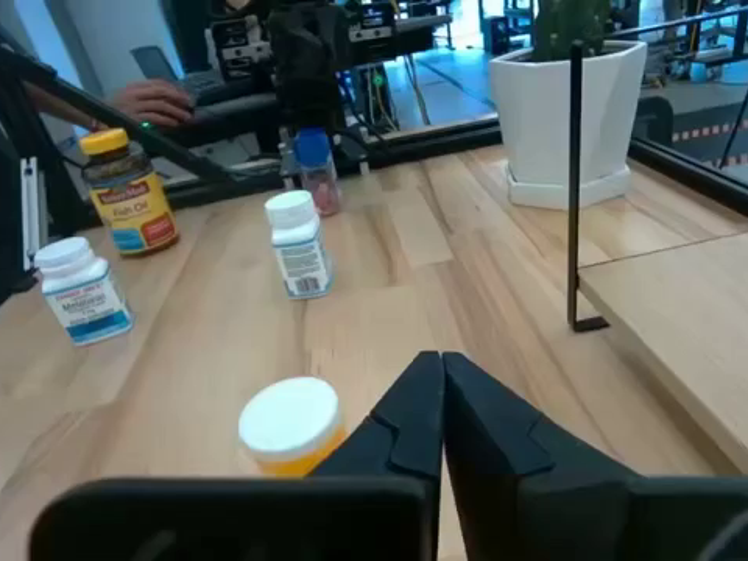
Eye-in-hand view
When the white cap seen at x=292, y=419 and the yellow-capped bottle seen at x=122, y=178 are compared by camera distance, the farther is the yellow-capped bottle.
